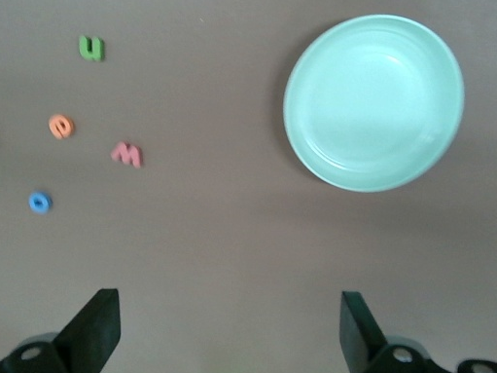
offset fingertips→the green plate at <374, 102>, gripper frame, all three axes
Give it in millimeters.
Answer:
150 millimeters to the right, 98 millimeters up, 287 millimeters forward
